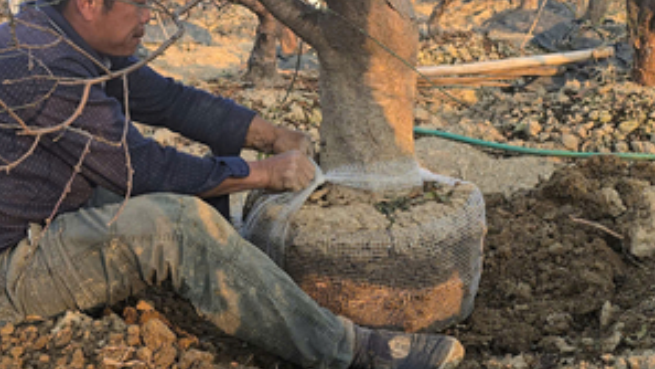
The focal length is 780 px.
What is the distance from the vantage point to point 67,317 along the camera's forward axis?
2075 mm

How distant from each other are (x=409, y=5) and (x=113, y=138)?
1.10 metres

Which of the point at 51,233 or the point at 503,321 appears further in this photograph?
the point at 503,321

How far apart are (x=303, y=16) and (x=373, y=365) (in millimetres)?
1122

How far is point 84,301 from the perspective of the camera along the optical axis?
7.39 feet

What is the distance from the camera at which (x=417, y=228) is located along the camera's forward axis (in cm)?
241

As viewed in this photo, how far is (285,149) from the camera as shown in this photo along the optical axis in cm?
272

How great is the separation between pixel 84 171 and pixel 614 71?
567cm

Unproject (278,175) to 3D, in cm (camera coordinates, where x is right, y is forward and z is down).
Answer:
(-15, 244, -3)

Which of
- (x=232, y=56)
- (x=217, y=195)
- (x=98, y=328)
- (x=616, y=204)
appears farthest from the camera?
(x=232, y=56)

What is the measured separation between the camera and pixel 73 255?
2194 mm

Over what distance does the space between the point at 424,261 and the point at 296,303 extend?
0.44 m

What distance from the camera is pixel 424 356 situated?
2.29m

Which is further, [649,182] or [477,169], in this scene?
[477,169]

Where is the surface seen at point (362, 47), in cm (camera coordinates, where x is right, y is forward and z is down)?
(12, 261, -46)

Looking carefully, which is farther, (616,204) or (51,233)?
(616,204)

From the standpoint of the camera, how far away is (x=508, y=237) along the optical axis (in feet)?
10.6

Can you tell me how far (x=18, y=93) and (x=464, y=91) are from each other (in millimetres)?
5664

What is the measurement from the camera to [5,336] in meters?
2.02

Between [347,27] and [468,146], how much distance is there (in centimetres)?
285

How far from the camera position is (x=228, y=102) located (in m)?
2.76

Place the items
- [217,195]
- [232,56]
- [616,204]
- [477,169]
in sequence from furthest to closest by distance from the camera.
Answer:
[232,56]
[477,169]
[616,204]
[217,195]

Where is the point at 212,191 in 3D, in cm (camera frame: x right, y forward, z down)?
(-34, 233, 2)
